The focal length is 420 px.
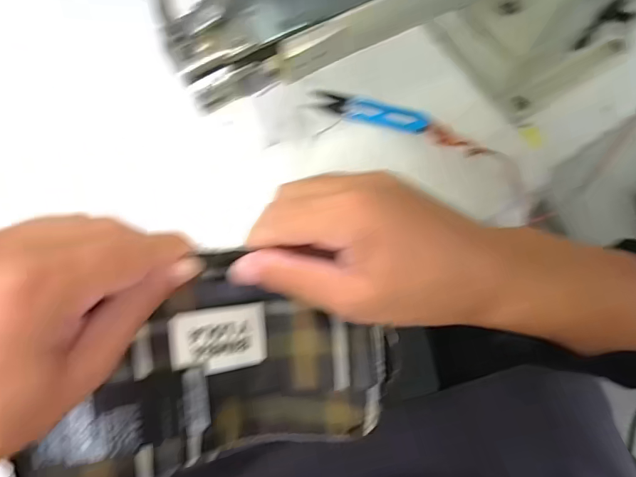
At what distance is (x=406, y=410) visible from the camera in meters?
0.468

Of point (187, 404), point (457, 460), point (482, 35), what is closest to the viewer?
point (187, 404)

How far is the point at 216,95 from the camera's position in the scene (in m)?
0.232

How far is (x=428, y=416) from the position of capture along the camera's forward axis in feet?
1.503

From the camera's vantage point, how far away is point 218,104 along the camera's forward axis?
238 millimetres

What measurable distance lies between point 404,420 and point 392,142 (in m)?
0.307

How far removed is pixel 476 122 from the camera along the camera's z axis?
1.248ft

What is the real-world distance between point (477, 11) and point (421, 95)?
0.082 m

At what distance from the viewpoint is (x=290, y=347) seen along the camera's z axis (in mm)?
247

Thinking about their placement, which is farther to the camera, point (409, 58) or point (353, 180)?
point (409, 58)

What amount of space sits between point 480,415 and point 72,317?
1.341 ft

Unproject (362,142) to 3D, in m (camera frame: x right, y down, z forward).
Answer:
(0.037, -0.080, 0.350)

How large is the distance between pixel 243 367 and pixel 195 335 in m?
0.035

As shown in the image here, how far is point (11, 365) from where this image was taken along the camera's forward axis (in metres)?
0.147

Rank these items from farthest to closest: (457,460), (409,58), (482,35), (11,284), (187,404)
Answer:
(457,460), (409,58), (482,35), (187,404), (11,284)

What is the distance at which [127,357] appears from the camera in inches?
8.26

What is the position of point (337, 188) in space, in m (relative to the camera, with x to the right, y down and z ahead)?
(0.009, -0.024, 0.196)

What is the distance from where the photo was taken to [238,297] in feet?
0.772

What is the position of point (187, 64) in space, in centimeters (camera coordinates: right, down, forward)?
(-6.7, -9.0, 21.6)

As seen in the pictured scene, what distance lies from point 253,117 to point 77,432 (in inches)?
10.33

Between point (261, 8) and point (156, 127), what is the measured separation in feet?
0.553

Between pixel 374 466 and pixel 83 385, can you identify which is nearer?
pixel 83 385
